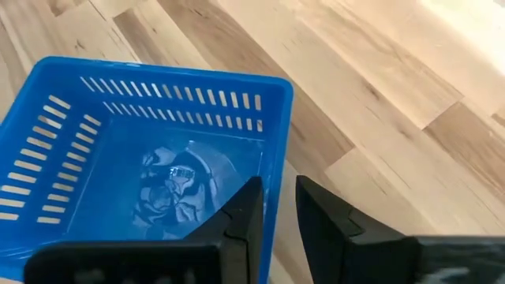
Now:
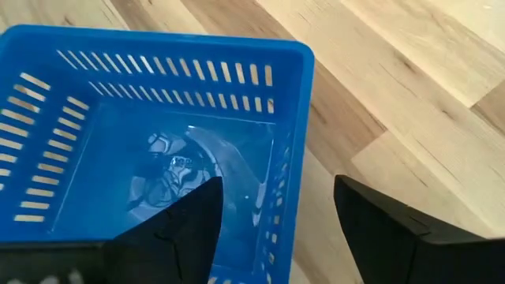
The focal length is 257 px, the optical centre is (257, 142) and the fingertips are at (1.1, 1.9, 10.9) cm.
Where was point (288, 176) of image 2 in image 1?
[270, 186]
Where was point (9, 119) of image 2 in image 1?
[38, 134]
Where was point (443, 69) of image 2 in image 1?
[402, 95]
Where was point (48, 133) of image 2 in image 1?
[67, 146]
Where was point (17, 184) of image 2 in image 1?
[41, 190]
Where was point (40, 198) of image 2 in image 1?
[58, 203]
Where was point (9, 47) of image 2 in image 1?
[40, 75]
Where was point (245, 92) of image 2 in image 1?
[238, 114]
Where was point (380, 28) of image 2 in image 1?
[352, 60]
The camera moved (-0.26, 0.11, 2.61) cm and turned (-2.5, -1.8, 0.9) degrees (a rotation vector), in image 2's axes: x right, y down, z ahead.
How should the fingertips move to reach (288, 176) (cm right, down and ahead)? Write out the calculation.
In image 1: (270, 186)
Lens distortion: small
Without the rotation = (270, 186) rotated by (2.5, 1.8, -0.9) degrees = (279, 174)
Shift in x = 279 − 288 = -9 px, too small to triangulate
Depth by eye ≈ 9.2 cm
Right of the camera = (x − centre x) × depth / focal length = (288 − 257) × 9.2 / 257 = 1.1 cm
Down from the camera = (y − centre y) × depth / focal length = (176 − 142) × 9.2 / 257 = 1.2 cm
From the fingertips = (right, down, depth) − fingertips = (1.1, 1.2, 9.2) − (1.1, 1.9, 10.9) = (0.0, -0.7, -1.7) cm
Between the fingers? maybe
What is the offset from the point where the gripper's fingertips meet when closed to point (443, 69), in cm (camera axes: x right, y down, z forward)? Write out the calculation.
In image 1: (402, 95)
Lens distortion: small
Without the rotation = (402, 95) rotated by (2.5, 1.8, -0.9) degrees = (413, 80)
Shift in x = 413 − 443 = -30 px
Pixels from centre = 413 − 257 = 156 px
Depth = (focal length × move right − pixels from centre × move ahead) / shift = (257 × (-0.26) − 156 × 2.61) / (-30) = (-66.82 − 407.16) / (-30) = -473.98 / (-30) = 15.8 cm
Right of the camera ≈ 11.6 cm
Down from the camera ≈ -4.6 cm
From the fingertips = (right, down, depth) − fingertips = (11.6, -4.6, 15.8) − (1.1, 1.9, 10.9) = (10.5, -6.5, 4.9) cm
Between the fingers? no
